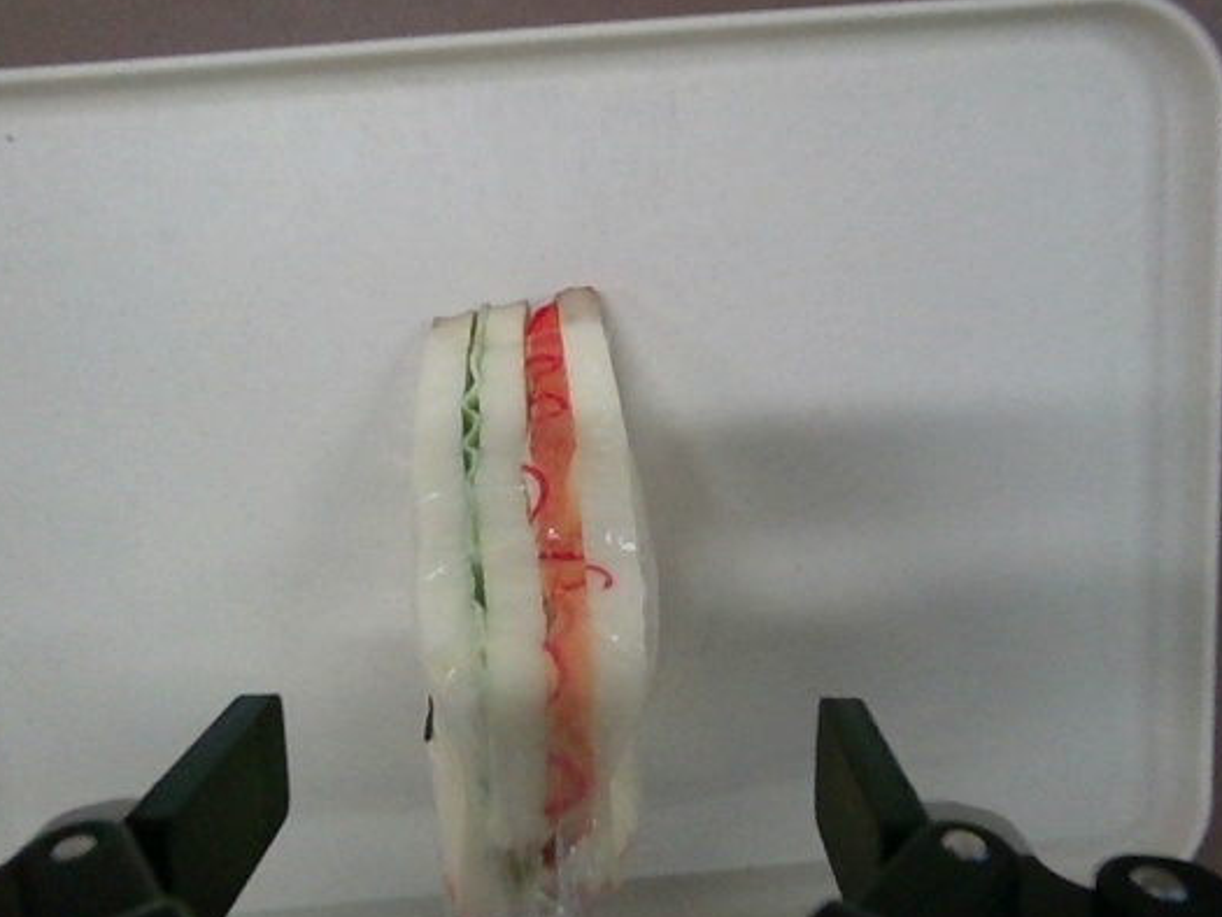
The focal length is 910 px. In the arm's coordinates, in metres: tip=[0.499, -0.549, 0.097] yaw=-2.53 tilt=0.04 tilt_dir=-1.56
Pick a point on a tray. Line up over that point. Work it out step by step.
Tray: at (901, 247)
Going straight down, the gripper lands at: (562, 670)
Gap right in the image ≈ 0.093 m
Gap up in the image ≈ 0.086 m
Image right, in the arm's axes = (cos(yaw), sin(yaw)) = (cos(-2.53), sin(-2.53)) = (-0.819, -0.574)
Image up, in the arm's axes = (-sin(yaw), cos(yaw)) = (0.574, -0.819)
Move = gap right × image right + gap up × image up = 0.093 × (-0.819, -0.574) + 0.086 × (0.574, -0.819) = (-0.027, -0.124) m
New position = tip + move = (0.499, -0.549) + (-0.027, -0.124) = (0.472, -0.673) m
Length of the move = √((-0.027)² + (-0.124)²) = 0.127 m
Lined up already (within 0.02 m)? 0.127 ≥ 0.02, so no
